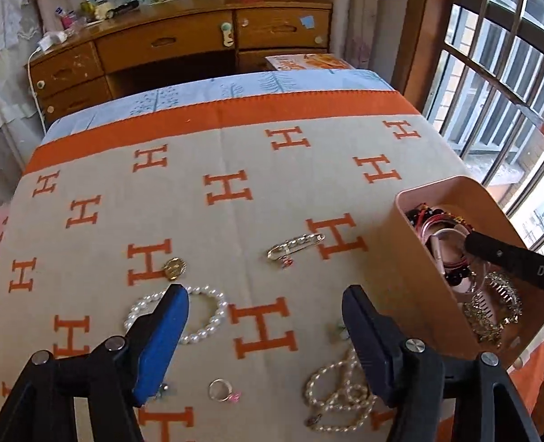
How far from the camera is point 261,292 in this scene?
218 millimetres

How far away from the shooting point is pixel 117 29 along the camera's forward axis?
66.0cm

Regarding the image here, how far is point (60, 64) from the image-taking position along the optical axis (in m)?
0.663

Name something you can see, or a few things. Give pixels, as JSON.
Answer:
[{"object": "pearl bracelet", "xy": [209, 317]}]

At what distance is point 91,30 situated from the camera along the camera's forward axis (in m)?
0.708

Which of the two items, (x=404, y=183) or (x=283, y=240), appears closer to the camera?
(x=283, y=240)

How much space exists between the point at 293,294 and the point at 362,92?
14.52 inches

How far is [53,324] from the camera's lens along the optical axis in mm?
187

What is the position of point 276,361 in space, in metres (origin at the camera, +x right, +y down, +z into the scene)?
(0.004, 0.103, 0.184)

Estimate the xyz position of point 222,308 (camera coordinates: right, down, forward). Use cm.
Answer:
(-3.8, 6.8, 20.6)

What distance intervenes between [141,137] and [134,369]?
0.350 m

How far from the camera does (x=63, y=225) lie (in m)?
0.254

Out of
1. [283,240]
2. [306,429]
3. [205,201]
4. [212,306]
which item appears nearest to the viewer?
[306,429]

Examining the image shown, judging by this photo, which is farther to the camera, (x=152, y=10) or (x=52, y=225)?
(x=152, y=10)

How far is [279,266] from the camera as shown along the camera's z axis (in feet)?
0.759

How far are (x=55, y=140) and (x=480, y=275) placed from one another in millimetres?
614

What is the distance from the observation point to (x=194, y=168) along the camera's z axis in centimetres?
30.3

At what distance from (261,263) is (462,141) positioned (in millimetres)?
1387
